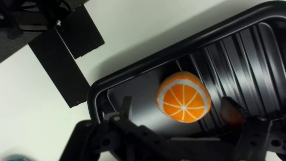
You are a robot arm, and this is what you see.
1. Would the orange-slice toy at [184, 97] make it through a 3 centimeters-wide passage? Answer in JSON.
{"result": false}
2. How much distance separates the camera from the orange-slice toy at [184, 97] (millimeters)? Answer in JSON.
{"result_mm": 166}
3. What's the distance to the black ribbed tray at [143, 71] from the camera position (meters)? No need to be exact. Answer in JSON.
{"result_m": 0.18}
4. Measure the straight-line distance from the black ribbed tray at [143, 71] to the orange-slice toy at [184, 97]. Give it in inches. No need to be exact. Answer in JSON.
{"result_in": 2}
